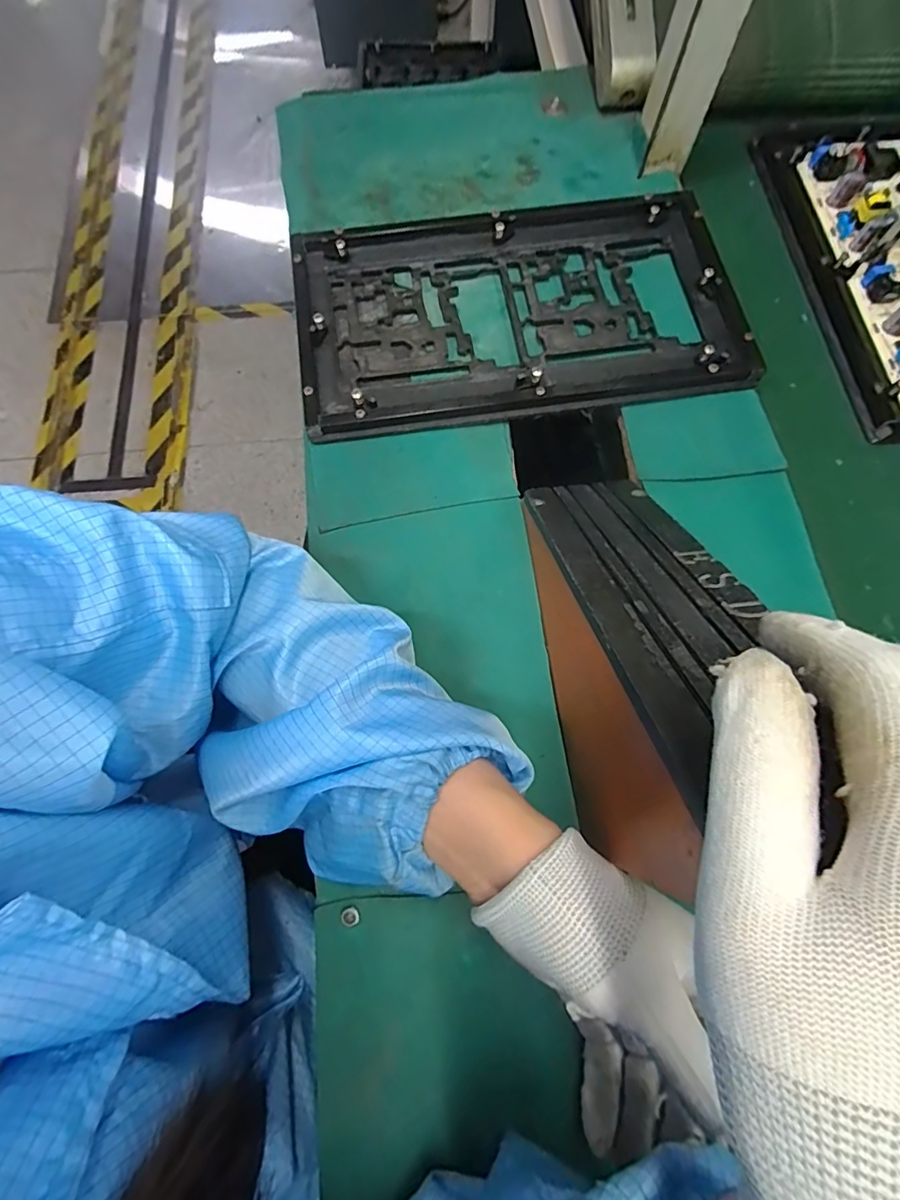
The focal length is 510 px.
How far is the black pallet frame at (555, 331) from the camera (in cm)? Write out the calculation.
Opposite edges: (298, 340), (733, 289)
True size ≈ 34.4 cm
Size in pixels = √((733 − 298)² + (340 − 289)²) = 438 px
Distance = focal length × true size / size in pixels = 510 × 34.4 / 438 = 40.1 cm
